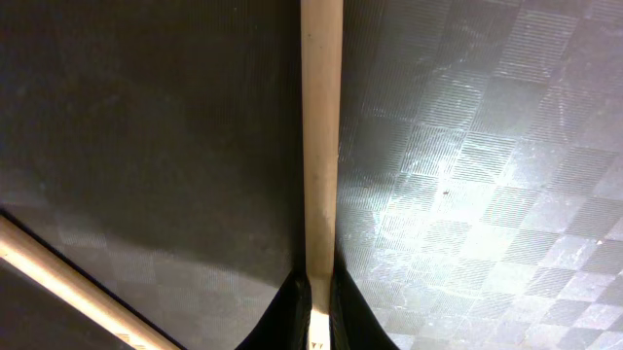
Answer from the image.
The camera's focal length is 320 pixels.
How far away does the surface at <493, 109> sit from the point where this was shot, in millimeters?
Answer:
The camera is 68 millimeters from the surface at <493, 109>.
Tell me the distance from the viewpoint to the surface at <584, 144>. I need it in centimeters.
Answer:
Depth: 7.2 centimeters.
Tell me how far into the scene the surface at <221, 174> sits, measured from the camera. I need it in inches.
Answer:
It's about 3.0 inches away.
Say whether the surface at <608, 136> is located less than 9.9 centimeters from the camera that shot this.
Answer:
yes
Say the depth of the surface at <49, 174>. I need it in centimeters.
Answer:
It's roughly 7.7 centimeters from the lens.
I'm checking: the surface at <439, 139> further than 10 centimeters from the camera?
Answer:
no
